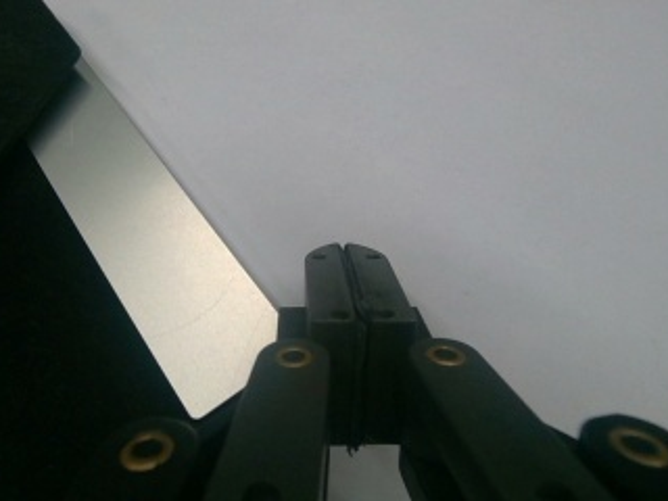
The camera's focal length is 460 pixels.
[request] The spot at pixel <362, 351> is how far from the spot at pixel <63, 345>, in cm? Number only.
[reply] 6.0
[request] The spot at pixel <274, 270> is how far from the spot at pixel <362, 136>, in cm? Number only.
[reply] 5.6
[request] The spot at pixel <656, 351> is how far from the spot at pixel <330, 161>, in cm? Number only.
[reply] 10.1
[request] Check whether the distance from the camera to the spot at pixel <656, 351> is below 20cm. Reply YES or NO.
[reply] YES
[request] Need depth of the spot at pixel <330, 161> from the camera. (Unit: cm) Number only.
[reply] 14.0
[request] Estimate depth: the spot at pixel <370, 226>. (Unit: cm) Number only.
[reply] 13.0
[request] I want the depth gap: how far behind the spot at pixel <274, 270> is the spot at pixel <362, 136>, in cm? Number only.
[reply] 2.8
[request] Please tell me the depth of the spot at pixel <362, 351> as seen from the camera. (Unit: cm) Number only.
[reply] 7.6
